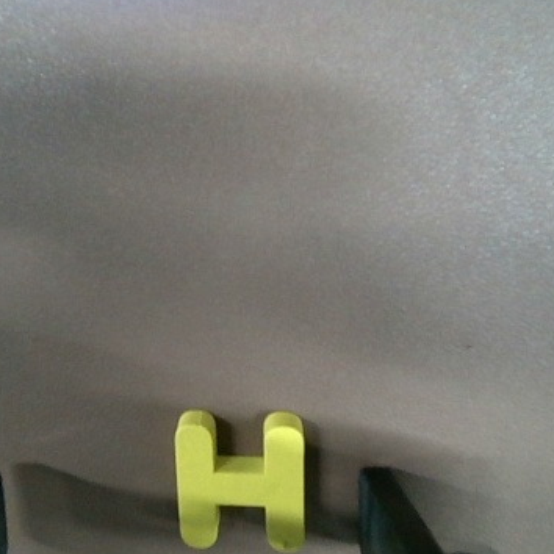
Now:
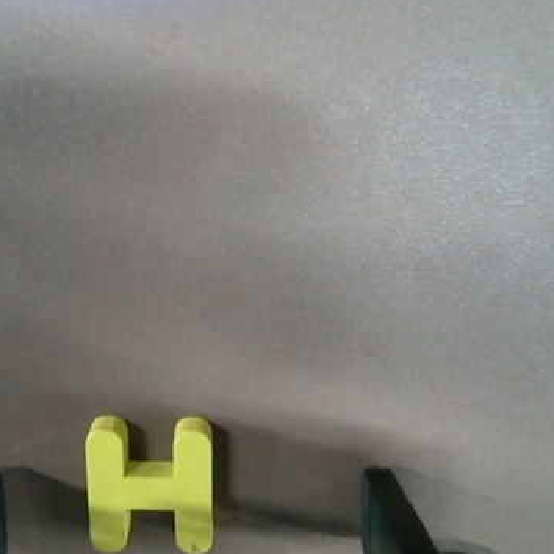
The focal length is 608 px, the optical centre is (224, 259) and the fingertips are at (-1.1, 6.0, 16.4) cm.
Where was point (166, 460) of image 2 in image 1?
[257, 456]
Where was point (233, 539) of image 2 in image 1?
[325, 536]
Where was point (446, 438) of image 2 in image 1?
[552, 436]
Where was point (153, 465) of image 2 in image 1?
[242, 460]
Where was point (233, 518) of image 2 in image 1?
[325, 515]
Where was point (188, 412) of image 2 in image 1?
[278, 406]
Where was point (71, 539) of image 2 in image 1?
[159, 533]
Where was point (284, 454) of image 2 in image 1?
[377, 451]
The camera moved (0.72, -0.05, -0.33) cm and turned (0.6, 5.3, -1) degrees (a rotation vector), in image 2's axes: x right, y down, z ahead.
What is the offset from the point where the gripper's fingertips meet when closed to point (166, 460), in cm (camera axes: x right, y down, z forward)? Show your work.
Same point in image 1: (257, 456)
Lens distortion: small
With the camera's turn undone = (257, 456) rotated by (-0.6, -5.3, 1) degrees = (197, 463)
Disparity in x = 197 - 166 = 31 px
Pixels from centre = 197 - 224 = -27 px
Depth = (focal length * move right - pixels from centre * move ahead) / disparity = (608 * 0.72 - (-27) * (-0.33)) / 31 = (437.76 - 8.91) / 31 = 428.85 / 31 = 13.8 cm
Right of the camera = (x - centre x) * depth / focal length = (166 - 224) * 13.8 / 608 = -1.3 cm
Down from the camera = (y - centre y) * depth / focal length = (460 - 259) * 13.8 / 608 = 4.6 cm
Offset = (right, down, depth) - fingertips = (-1.3, 4.6, 13.8) - (-1.1, 6.0, 16.4) = (-0.2, -1.4, -2.6) cm
Between the fingers? maybe
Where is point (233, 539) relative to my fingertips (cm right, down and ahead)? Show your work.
Same point in image 1: (325, 536)
Lens distortion: small
With the camera's turn undone = (325, 536) rotated by (-0.6, -5.3, 1) degrees = (263, 542)
Disparity in x = 263 - 233 = 30 px
Pixels from centre = 263 - 224 = 39 px
Depth = (focal length * move right - pixels from centre * move ahead) / disparity = (608 * 0.72 - 39 * (-0.33)) / 30 = (437.76 - (-12.87)) / 30 = 450.63 / 30 = 15.0 cm
Right of the camera = (x - centre x) * depth / focal length = (233 - 224) * 15.0 / 608 = 0.2 cm
Down from the camera = (y - centre y) * depth / focal length = (539 - 259) * 15.0 / 608 = 6.9 cm
Offset = (right, down, depth) - fingertips = (0.2, 6.9, 15.0) - (-1.1, 6.0, 16.4) = (1.3, 0.9, -1.4) cm
Between the fingers? yes
